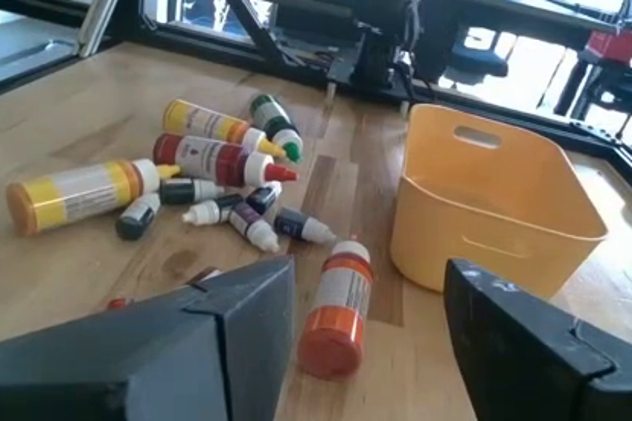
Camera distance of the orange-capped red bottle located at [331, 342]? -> The orange-capped red bottle located at [331, 342] has a depth from the camera of 25.7 centimeters.
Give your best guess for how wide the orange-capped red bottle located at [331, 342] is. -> The breadth of the orange-capped red bottle located at [331, 342] is about 3.0 centimeters.
